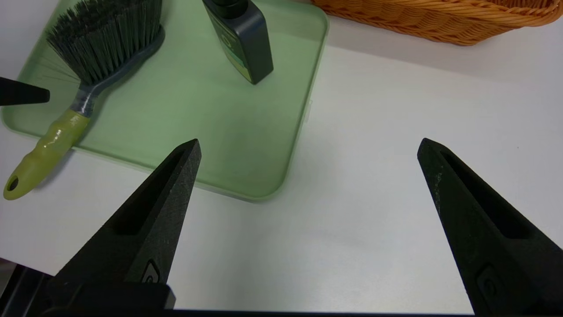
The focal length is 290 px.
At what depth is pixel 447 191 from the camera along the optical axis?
9.2 cm

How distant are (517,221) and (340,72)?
0.320 m

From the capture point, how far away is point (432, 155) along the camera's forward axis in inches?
4.04

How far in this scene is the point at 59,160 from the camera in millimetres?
332

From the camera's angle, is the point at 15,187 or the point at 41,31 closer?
the point at 15,187

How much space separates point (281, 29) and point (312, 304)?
0.340m

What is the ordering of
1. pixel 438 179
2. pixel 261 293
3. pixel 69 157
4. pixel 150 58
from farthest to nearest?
1. pixel 150 58
2. pixel 69 157
3. pixel 261 293
4. pixel 438 179

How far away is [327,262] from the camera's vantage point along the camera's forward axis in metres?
0.308

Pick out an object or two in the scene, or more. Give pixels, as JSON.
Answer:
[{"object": "green label", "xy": [233, 49]}]

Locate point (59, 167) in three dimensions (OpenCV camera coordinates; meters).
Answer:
(-0.280, 0.009, 0.352)

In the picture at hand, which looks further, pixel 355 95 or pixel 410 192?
pixel 355 95

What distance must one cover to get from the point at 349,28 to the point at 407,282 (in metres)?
0.319

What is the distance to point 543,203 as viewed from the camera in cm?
31.2

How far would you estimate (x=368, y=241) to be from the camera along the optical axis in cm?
31.1

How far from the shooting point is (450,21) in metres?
0.320

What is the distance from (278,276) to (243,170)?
0.125m

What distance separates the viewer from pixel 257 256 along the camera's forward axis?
1.029ft

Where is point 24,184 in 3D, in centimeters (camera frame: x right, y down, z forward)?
(-28.3, 2.7, 30.9)
